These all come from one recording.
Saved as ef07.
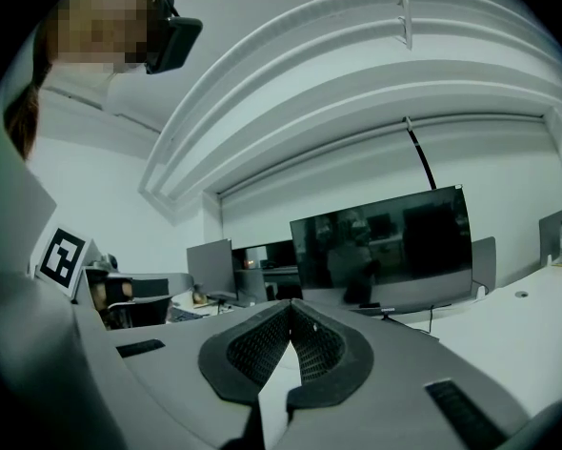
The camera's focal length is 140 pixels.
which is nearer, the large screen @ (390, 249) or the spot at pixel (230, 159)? the large screen @ (390, 249)
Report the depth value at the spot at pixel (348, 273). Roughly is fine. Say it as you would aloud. four hundred twenty-two millimetres
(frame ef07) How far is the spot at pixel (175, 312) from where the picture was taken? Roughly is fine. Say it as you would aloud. seven hundred twenty-seven millimetres
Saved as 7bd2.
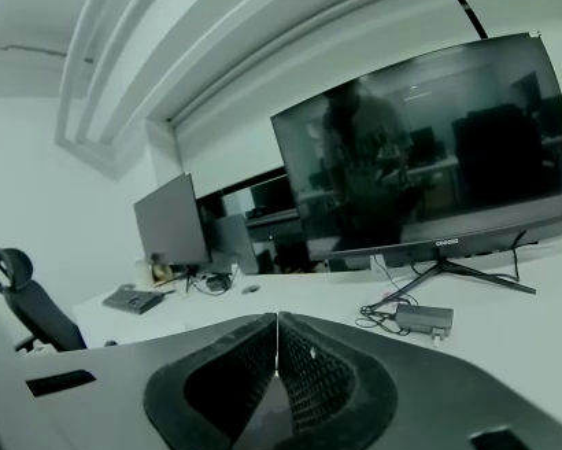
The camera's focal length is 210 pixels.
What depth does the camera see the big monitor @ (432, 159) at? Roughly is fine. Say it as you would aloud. three hundred eleven millimetres
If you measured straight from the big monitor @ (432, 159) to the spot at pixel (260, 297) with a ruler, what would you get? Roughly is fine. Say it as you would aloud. five hundred forty-eight millimetres
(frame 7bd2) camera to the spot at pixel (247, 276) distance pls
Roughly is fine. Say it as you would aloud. seven hundred ninety-nine millimetres
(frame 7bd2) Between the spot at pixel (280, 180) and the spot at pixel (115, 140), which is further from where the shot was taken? the spot at pixel (115, 140)
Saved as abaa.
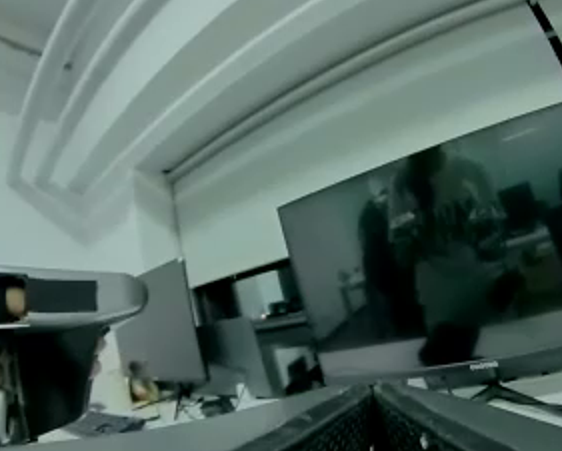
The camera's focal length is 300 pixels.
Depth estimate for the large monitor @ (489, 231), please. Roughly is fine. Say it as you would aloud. three hundred fifty-two millimetres
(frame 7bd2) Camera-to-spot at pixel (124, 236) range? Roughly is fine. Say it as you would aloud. one thousand four hundred eighty-two millimetres
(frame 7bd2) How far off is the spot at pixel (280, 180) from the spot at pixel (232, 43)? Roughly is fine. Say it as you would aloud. six hundred eighty-eight millimetres
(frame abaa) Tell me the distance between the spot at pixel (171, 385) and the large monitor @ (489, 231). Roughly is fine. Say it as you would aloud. one thousand two hundred twenty-five millimetres
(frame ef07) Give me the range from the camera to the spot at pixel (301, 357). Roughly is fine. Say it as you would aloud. seventy-nine millimetres
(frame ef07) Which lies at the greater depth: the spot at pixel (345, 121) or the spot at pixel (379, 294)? the spot at pixel (345, 121)
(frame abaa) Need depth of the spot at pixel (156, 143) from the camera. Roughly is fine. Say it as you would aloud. one thousand three hundred nineteen millimetres
